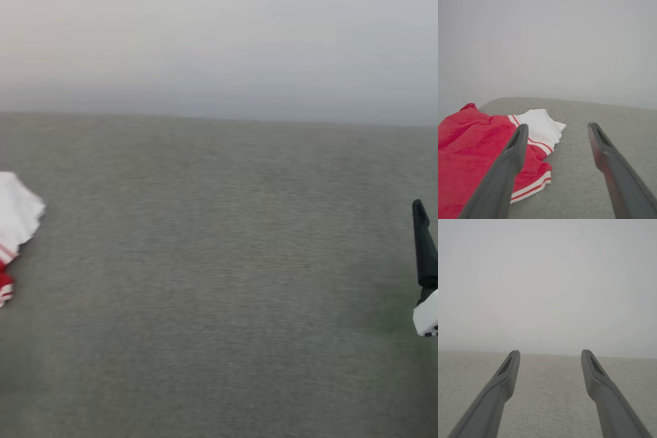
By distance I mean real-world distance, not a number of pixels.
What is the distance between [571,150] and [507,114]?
0.211m

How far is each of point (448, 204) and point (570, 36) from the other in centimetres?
50.3

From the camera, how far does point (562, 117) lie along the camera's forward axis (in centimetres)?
38.9

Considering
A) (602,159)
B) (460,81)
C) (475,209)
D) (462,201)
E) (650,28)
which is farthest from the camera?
(460,81)

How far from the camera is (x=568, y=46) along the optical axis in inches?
19.61

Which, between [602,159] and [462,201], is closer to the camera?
[602,159]

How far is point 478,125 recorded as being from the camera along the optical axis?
1.034 feet

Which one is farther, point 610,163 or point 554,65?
point 554,65

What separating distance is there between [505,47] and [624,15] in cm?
40.4

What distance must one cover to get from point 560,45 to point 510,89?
262mm

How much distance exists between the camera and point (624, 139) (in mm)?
307

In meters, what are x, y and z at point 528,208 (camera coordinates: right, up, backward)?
(-0.026, -0.137, -0.211)

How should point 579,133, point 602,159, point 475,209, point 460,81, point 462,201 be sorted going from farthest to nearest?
point 460,81, point 579,133, point 462,201, point 602,159, point 475,209

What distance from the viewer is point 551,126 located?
315mm

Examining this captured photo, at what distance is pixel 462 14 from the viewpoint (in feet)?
1.635

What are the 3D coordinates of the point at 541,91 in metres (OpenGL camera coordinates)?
(-0.024, 0.071, -0.601)

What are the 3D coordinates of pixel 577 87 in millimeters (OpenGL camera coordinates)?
(116, 84, -568)

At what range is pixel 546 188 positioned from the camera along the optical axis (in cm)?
23.2

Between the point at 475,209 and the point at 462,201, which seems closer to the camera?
the point at 475,209

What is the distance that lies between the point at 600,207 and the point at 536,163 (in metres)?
0.109

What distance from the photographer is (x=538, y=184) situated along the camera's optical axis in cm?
22.9

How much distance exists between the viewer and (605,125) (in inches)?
13.87

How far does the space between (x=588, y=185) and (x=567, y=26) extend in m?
0.453
